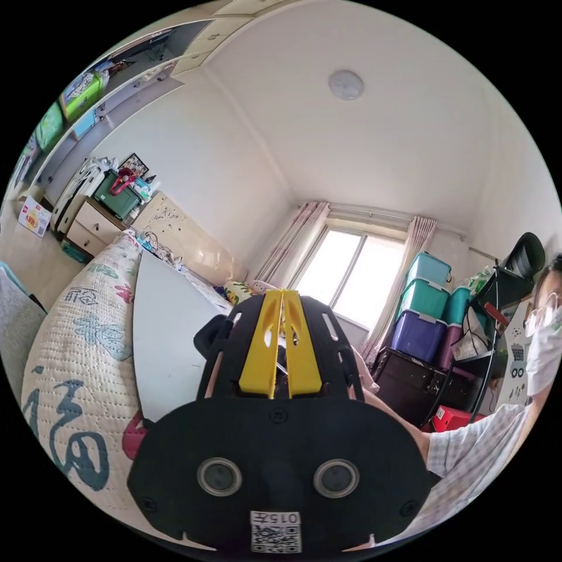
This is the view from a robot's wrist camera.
Between the spot at (357, 337) and the spot at (396, 220), the greater distance from the camera belongs to the spot at (396, 220).
The distance from the camera to the spot at (232, 213) is 253 centimeters.
Between the spot at (311, 236) and the spot at (352, 309), the nearer to the camera turns out to be the spot at (352, 309).
Comparing the spot at (407, 188) and the spot at (331, 257), the more distant object is the spot at (331, 257).
The direct distance between the spot at (352, 309) and the spot at (331, 257) works out to 103 centimeters.
The 3D distance between the spot at (232, 213) and the spot at (396, 220) comes to 278 centimeters.
